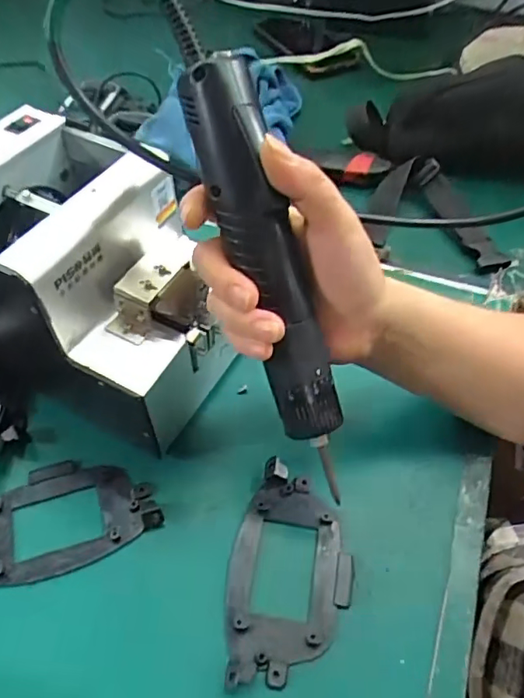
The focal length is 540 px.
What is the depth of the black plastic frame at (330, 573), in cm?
31.4
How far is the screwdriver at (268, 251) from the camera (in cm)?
27.5
